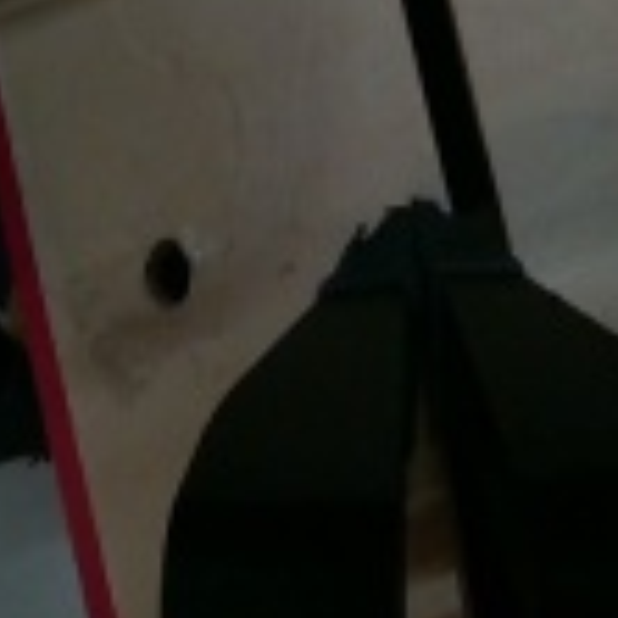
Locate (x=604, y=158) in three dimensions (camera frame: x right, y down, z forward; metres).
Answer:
(0.055, -0.021, 0.158)

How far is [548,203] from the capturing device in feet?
0.520

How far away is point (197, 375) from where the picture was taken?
165 millimetres

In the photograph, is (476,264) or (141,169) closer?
(476,264)

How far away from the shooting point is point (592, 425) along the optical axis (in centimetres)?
8.2

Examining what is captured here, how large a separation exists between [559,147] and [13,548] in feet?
0.662

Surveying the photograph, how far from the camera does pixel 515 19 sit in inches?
6.21

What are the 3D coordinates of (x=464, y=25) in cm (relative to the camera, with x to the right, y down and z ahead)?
(2.9, -3.9, 15.7)

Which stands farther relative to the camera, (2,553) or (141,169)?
(2,553)

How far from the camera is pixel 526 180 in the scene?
15.9 cm

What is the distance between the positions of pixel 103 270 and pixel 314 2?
54 millimetres

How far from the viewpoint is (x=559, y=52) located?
15.7 cm

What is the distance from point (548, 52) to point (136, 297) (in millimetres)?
84

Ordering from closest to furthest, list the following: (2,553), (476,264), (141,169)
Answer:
1. (476,264)
2. (141,169)
3. (2,553)

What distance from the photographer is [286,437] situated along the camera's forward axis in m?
0.086

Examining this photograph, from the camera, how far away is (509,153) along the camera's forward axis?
15.8 centimetres

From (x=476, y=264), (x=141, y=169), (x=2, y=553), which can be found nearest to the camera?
(x=476, y=264)

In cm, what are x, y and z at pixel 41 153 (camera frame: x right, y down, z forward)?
(-5.0, -2.2, 16.5)

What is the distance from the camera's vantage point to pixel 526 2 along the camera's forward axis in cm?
15.7

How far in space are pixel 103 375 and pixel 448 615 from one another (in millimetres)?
71
